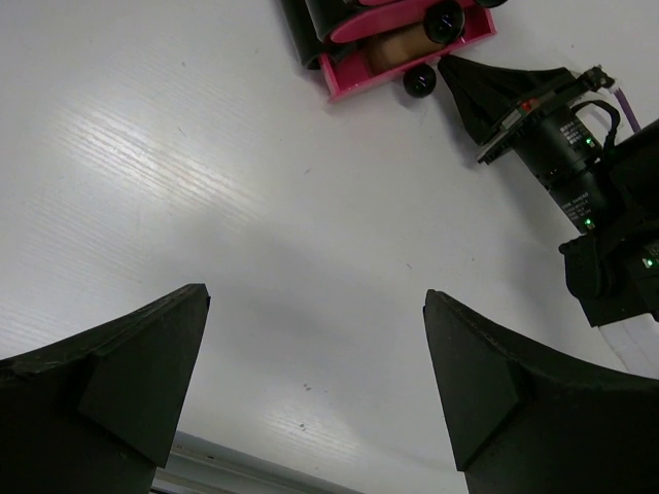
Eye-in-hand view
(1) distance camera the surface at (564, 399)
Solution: 2.4 inches
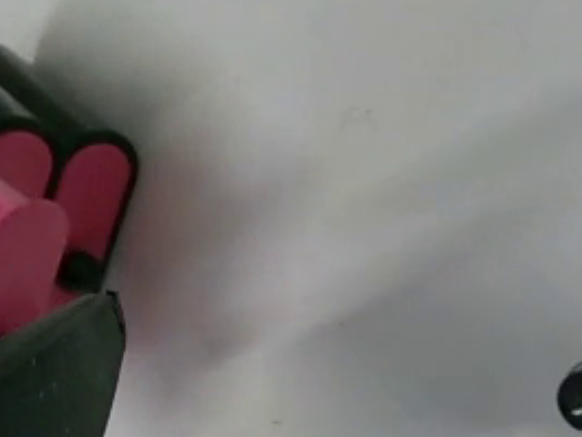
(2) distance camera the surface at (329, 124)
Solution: 19.6 inches
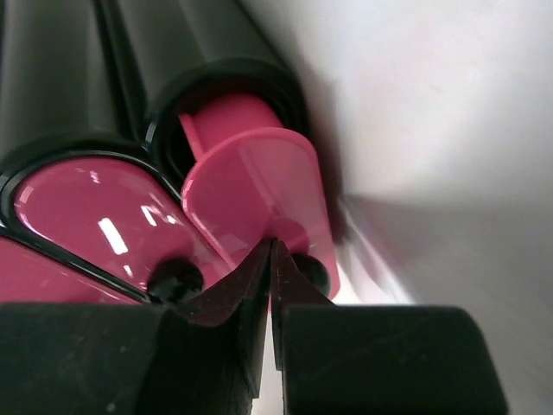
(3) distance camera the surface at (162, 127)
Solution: 4.8 inches
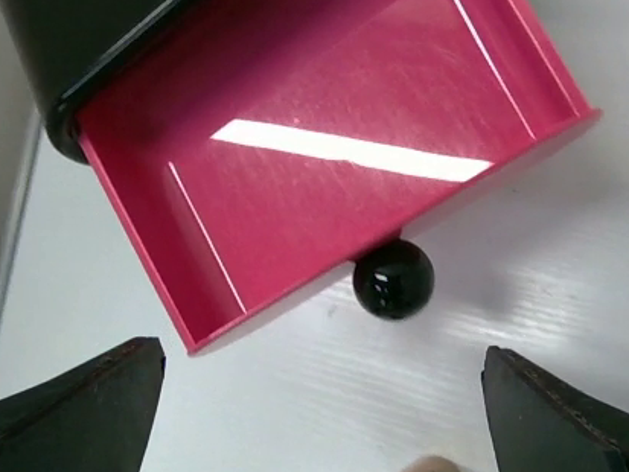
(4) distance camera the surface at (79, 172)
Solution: 19.2 inches
